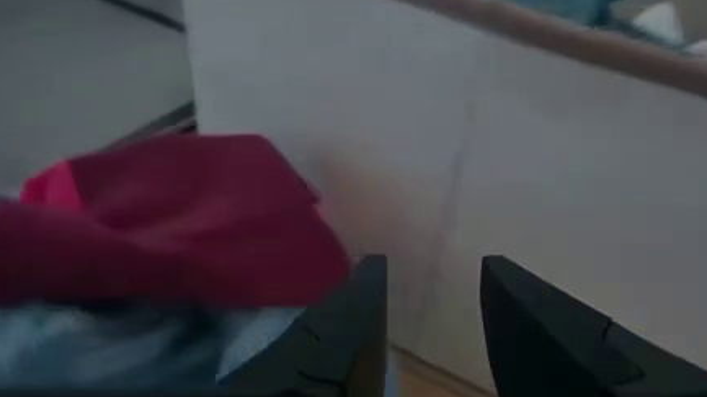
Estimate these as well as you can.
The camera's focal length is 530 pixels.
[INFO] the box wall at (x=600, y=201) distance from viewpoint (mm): 170
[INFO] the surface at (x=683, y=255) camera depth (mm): 164
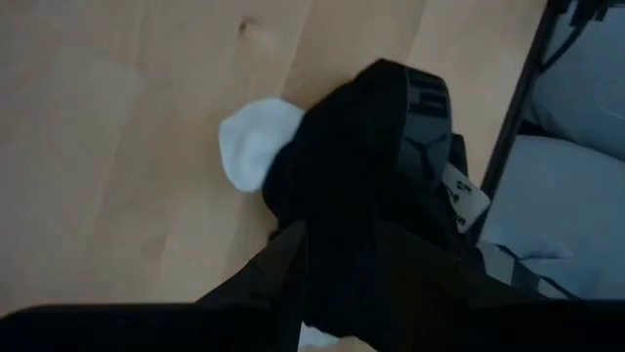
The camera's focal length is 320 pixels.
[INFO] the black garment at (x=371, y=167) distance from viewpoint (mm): 180
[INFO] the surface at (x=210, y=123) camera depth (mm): 207
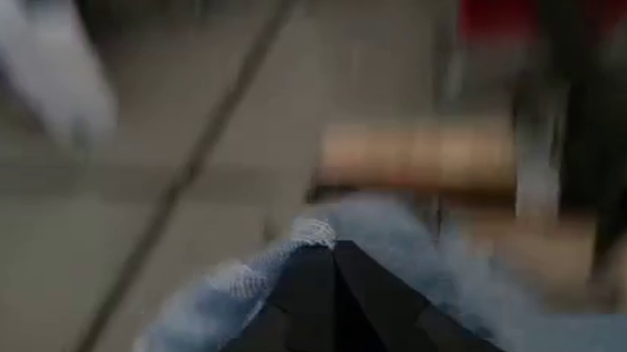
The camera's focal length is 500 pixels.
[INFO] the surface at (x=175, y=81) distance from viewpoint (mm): 2976
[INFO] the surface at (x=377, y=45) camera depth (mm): 2724
